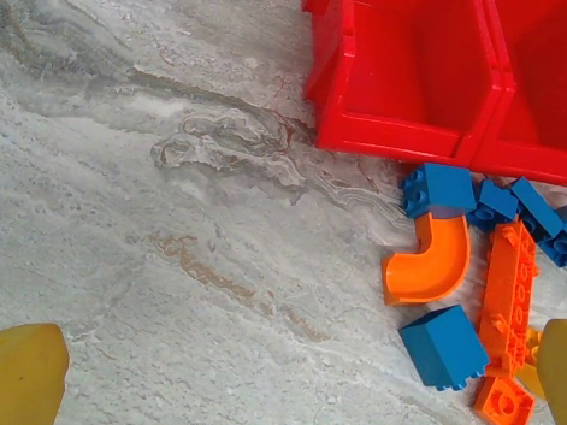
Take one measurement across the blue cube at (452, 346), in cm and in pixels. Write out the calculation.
True size ≈ 4.2 cm
Endpoints: (416, 366), (475, 334)
Apparent size = √((475 - 416)² + (366 - 334)²) = 67 px
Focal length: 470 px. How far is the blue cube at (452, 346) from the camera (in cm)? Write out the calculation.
Depth = focal length × true size / apparent size = 470 × 4.2 / 67 = 29.5 cm
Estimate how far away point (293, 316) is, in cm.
29.1
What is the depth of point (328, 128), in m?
0.31
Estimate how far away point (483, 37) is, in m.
0.34
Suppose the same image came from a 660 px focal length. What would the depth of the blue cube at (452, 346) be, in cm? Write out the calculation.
Depth = focal length × true size / apparent size = 660 × 4.2 / 67 = 41.4 cm
